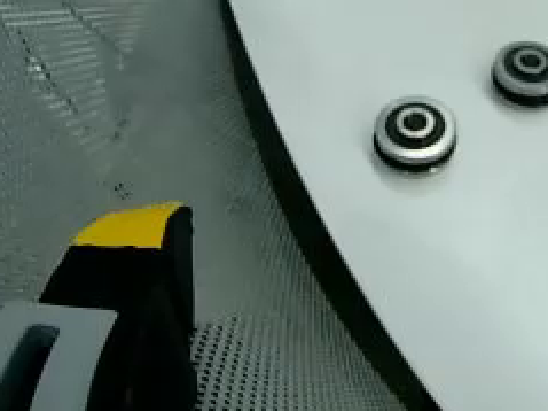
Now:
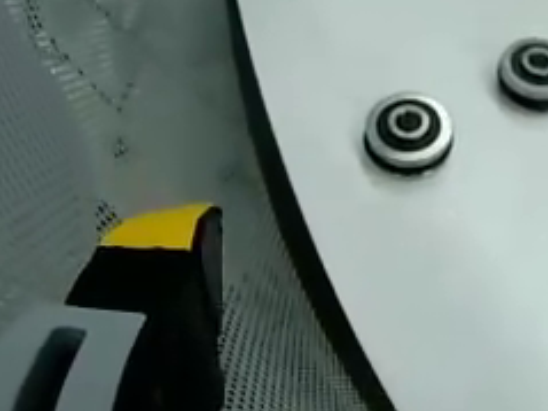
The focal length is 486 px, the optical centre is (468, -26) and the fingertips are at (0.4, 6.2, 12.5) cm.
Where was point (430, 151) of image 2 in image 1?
[436, 149]
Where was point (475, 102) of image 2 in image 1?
[473, 101]
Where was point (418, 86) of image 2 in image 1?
[420, 89]
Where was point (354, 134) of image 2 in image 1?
[364, 135]
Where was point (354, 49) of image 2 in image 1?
[352, 60]
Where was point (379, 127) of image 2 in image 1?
[388, 128]
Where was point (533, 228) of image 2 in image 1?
[538, 217]
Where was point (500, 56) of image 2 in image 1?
[493, 58]
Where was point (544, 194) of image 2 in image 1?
[545, 184]
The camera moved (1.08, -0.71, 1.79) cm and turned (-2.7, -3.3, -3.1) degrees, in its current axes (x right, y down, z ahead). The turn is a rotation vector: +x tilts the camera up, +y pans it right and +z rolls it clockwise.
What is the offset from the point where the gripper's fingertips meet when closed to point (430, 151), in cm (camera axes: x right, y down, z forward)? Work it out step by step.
In image 1: (436, 149)
Lens distortion: small
Corrected for the turn = (436, 149) rotated by (2.7, 3.3, 3.1) degrees = (456, 122)
Parallax in y = 122 - 151 = -29 px
Pixels from centre = 122 - (-26) = 148 px
Depth = (focal length * move down - pixels from centre * move ahead) / parallax = (486 * (-0.71) - 148 * 1.79) / (-29) = (-345.06 - 264.92) / (-29) = -609.98 / (-29) = 21.0 cm
Right of the camera ~ -1.7 cm
Down from the camera ~ 8.0 cm
From the fingertips = (right, down, depth) - fingertips = (-1.7, 8.0, 21.0) - (0.4, 6.2, 12.5) = (-2.1, 1.8, 8.5) cm
Between the fingers? no
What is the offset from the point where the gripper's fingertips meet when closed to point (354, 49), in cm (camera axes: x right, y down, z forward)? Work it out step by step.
In image 1: (352, 60)
Lens distortion: small
Corrected for the turn = (352, 60) rotated by (2.7, 3.3, 3.1) degrees = (378, 30)
Parallax in x = 378 - 354 = 24 px
Pixels from centre = 378 - 468 = -90 px
Depth = (focal length * move right - pixels from centre * move ahead) / parallax = (486 * 1.08 - (-90) * 1.79) / 24 = (524.88 - (-161.1)) / 24 = 685.98 / 24 = 28.6 cm
Right of the camera ~ -6.9 cm
Down from the camera ~ 4.5 cm
From the fingertips = (right, down, depth) - fingertips = (-6.9, 4.5, 28.6) - (0.4, 6.2, 12.5) = (-7.3, -1.7, 16.1) cm
Between the fingers? no
